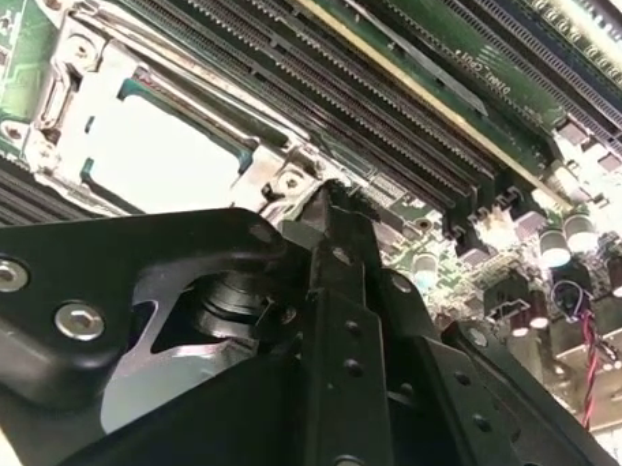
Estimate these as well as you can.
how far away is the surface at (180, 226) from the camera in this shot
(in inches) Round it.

~4 inches.

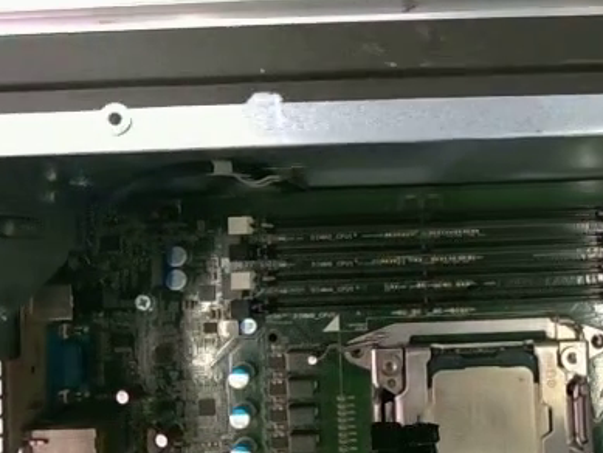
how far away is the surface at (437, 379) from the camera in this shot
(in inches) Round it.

~9 inches.

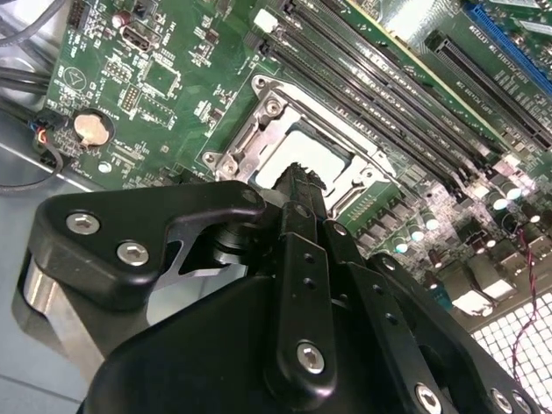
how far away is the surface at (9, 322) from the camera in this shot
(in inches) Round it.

~6 inches.

